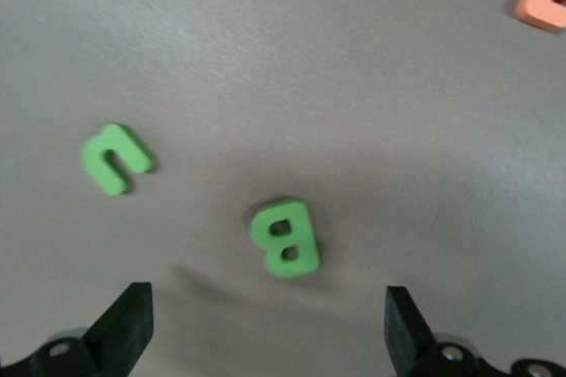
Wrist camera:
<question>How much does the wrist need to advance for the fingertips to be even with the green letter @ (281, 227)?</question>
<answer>That'd be 1.7 cm.</answer>
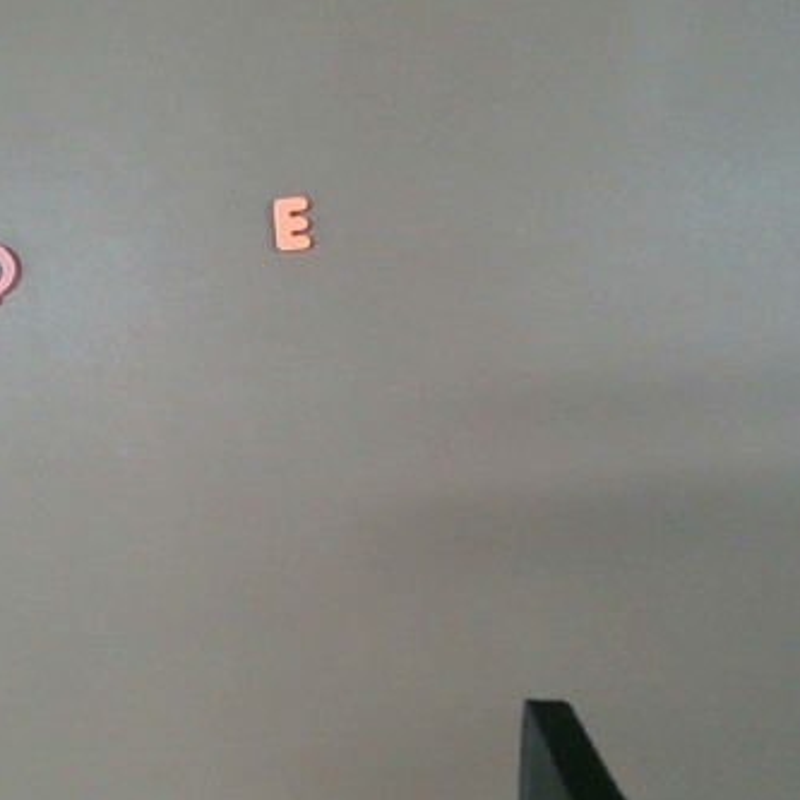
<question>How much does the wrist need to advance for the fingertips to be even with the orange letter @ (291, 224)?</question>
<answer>That'd be 42.5 cm.</answer>
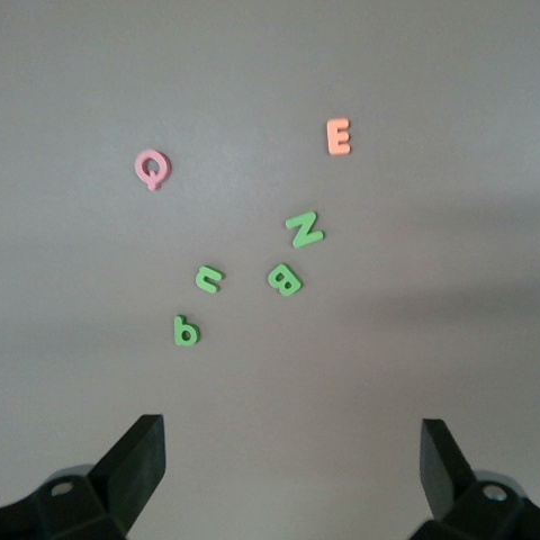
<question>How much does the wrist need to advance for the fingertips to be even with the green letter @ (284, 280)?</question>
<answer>That'd be 28.9 cm.</answer>
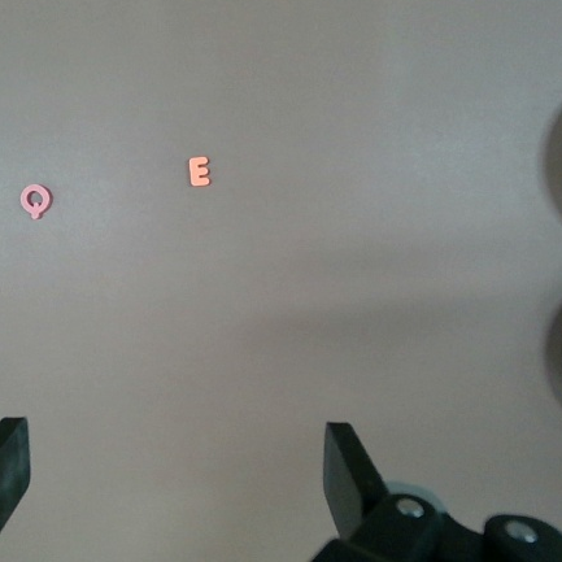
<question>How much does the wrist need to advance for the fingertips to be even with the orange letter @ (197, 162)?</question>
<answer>That'd be 42.2 cm.</answer>
